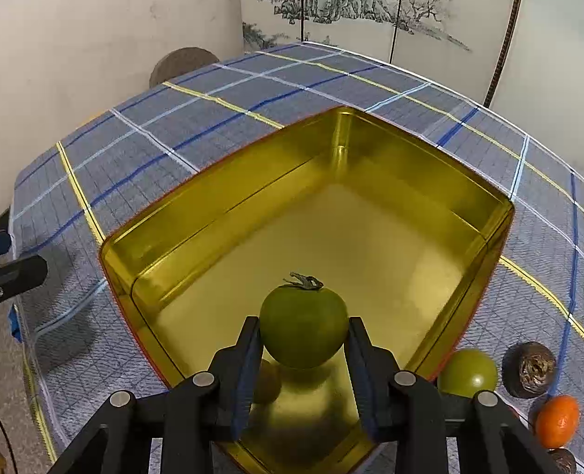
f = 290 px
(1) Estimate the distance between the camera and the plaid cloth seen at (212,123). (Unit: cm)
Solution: Approx. 31.6 centimeters.
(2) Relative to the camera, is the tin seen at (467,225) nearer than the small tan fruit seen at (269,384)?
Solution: No.
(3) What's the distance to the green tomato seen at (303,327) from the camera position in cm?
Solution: Approx. 9.8 centimeters.
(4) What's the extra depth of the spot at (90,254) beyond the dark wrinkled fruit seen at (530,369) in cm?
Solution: Approx. 8.4 centimeters.
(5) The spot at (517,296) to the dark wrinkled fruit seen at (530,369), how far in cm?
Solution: Approx. 7.0 centimeters.
